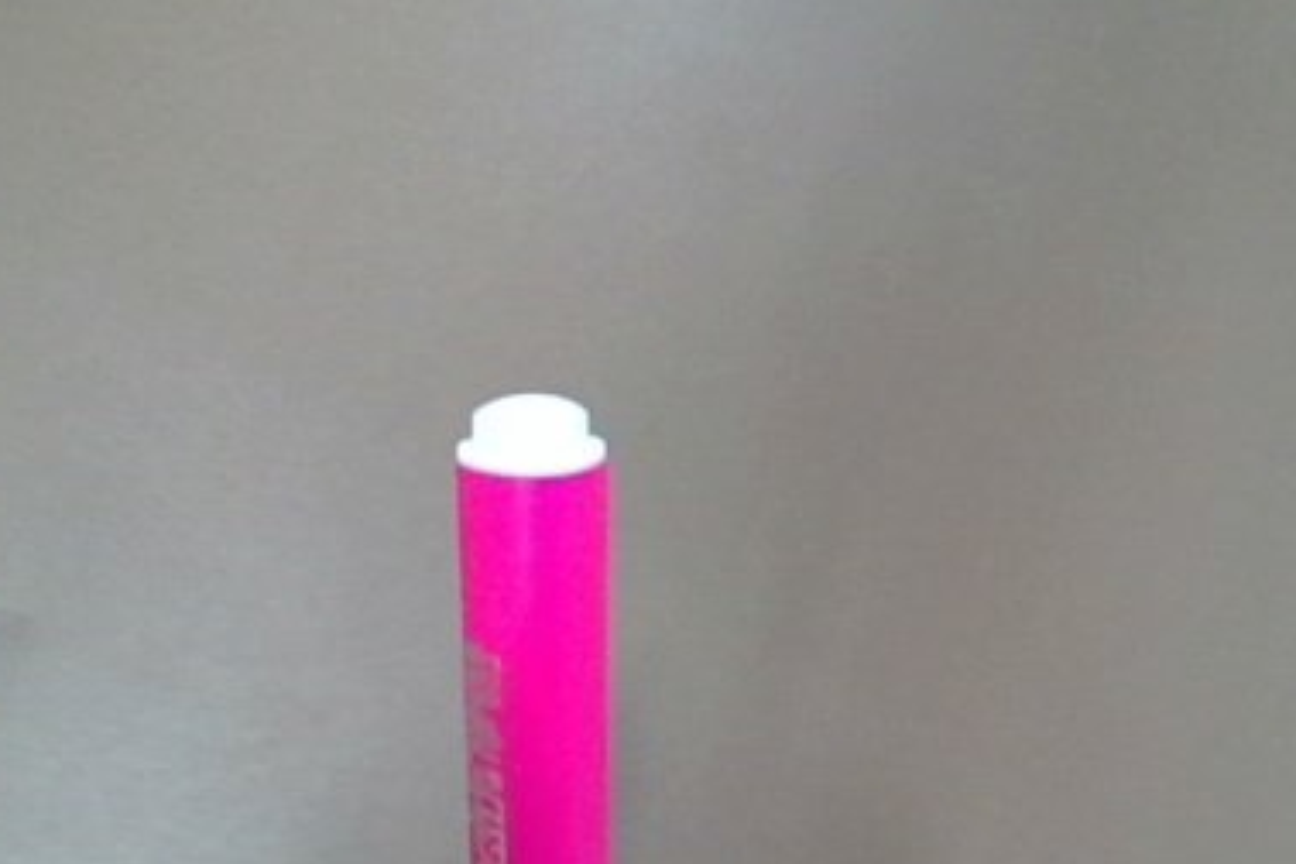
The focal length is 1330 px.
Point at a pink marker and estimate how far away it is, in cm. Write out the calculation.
Pixel: (529, 464)
Edges: (471, 826), (605, 826)
Size in pixels = 605 - 471 = 134 px
True size ≈ 1.4 cm
Depth = focal length × true size / size in pixels = 1330 × 1.4 / 134 = 13.9 cm
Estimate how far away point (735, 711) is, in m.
0.332
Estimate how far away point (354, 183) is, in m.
0.362
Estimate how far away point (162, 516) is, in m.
0.314
